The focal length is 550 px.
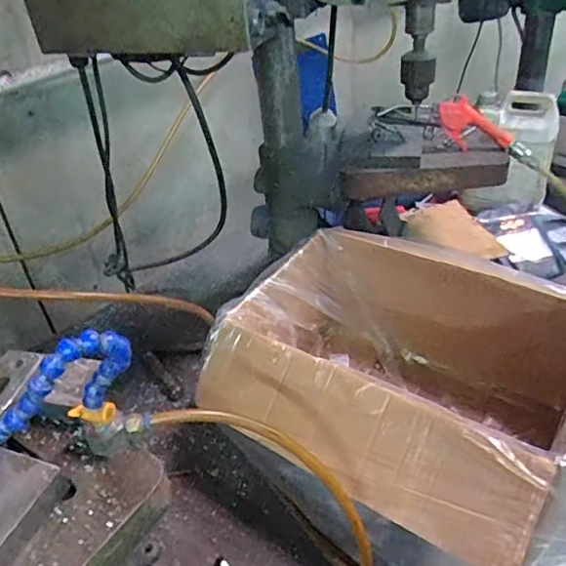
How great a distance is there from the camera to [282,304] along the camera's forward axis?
0.842 meters

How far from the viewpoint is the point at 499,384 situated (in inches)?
33.30

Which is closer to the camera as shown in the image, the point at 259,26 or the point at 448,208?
the point at 259,26

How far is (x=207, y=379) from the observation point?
2.411 feet

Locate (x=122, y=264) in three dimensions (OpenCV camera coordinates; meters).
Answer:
(-0.326, -0.037, 1.125)

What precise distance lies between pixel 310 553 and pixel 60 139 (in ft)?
3.022

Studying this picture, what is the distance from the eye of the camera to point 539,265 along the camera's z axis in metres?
1.071

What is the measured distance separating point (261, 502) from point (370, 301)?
0.352m

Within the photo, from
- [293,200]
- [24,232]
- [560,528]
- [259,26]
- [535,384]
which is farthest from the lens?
[24,232]

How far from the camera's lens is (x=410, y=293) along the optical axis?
34.03 inches

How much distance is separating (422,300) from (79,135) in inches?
31.05

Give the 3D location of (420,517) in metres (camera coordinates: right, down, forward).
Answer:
(0.141, 0.242, 0.572)

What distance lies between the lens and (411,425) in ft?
1.971

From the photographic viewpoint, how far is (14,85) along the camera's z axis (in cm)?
102.2

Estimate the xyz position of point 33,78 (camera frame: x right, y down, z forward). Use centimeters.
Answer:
(-46.7, -38.3, 103.9)

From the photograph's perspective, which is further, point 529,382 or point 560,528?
point 529,382

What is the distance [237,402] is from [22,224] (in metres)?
0.711

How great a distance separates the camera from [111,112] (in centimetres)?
120.7

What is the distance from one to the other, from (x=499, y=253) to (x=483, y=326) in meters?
0.263

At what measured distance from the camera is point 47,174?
1.159 metres

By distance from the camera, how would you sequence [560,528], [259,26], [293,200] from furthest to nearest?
[293,200]
[259,26]
[560,528]

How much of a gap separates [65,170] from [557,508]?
108.3 centimetres

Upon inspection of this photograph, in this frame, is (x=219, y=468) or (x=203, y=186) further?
(x=203, y=186)
